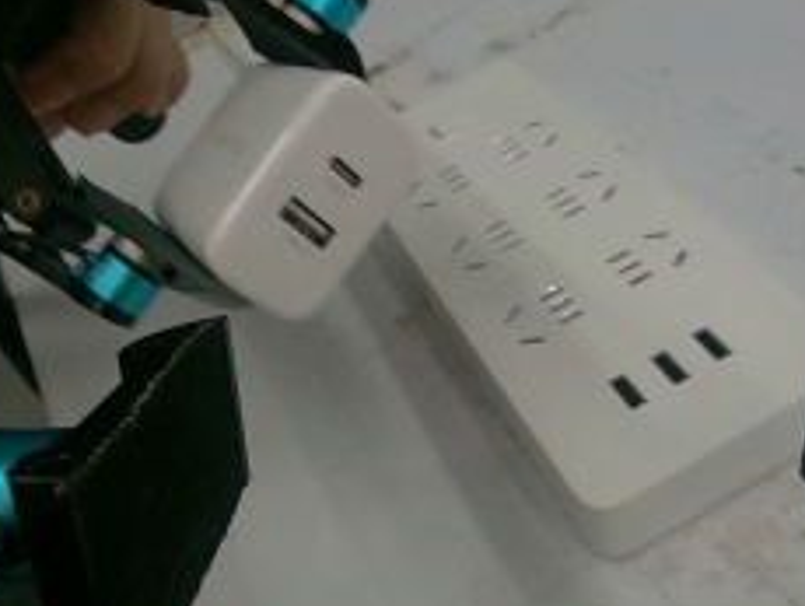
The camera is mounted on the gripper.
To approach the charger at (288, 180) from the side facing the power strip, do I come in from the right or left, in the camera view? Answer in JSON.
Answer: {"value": "right"}
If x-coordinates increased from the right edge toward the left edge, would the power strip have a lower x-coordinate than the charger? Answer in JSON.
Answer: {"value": "yes"}
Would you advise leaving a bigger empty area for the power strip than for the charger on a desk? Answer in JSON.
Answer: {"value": "yes"}
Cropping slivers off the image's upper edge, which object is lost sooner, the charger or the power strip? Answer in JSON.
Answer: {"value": "the charger"}
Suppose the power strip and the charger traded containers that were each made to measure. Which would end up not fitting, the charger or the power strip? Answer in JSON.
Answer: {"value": "the power strip"}
